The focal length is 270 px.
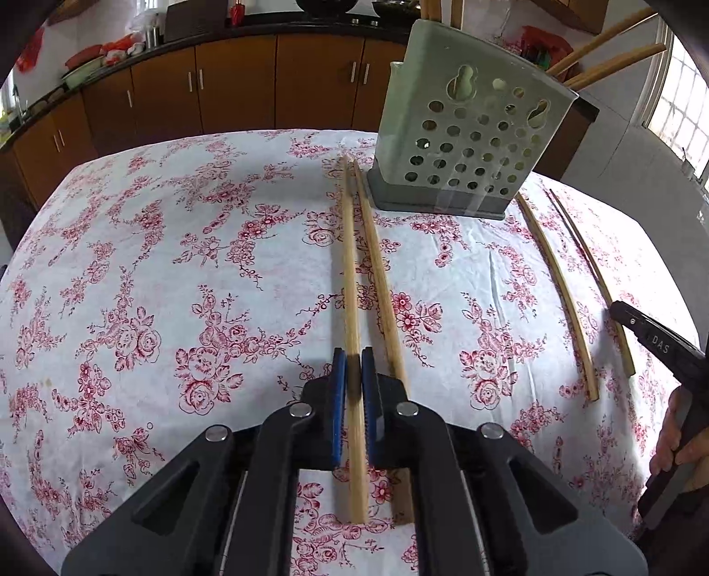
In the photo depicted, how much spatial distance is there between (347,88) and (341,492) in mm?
1359

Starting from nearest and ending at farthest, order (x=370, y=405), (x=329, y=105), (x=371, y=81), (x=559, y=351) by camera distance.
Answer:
(x=370, y=405) < (x=559, y=351) < (x=371, y=81) < (x=329, y=105)

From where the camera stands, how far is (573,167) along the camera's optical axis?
51.81 inches

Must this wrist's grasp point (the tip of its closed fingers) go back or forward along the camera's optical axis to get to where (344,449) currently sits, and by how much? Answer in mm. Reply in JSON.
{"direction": "back", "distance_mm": 25}

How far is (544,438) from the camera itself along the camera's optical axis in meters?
0.11

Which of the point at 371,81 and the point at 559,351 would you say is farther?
the point at 371,81

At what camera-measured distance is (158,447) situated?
0.286 feet

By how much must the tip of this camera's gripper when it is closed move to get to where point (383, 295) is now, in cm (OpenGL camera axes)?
(1.7, 3.1, -1.8)

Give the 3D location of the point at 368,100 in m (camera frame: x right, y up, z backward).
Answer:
(0.068, 0.887, -1.075)

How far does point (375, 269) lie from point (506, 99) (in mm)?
144

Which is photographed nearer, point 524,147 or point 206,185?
point 524,147

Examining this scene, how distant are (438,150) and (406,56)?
0.07 m

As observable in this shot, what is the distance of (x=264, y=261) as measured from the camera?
0.518ft

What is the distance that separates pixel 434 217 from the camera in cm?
20.9

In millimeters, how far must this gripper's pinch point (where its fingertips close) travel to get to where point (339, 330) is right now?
18

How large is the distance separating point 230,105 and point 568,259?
1388mm

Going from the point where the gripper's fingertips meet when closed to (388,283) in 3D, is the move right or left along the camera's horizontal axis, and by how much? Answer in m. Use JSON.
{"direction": "right", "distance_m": 0.021}

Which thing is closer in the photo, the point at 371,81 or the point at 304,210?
the point at 304,210

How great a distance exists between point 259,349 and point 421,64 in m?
0.17

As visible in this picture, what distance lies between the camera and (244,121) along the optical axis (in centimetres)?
107.1

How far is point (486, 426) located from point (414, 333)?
3.12 inches

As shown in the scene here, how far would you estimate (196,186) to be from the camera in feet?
0.63

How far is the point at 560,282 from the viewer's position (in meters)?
0.19

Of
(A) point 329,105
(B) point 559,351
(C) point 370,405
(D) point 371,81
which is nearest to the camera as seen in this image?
(C) point 370,405

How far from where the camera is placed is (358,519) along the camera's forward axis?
84mm

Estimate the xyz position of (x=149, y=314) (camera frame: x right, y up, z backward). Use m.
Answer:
(-0.118, -0.015, -0.125)

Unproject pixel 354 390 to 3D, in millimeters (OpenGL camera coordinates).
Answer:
(0, -47, -119)
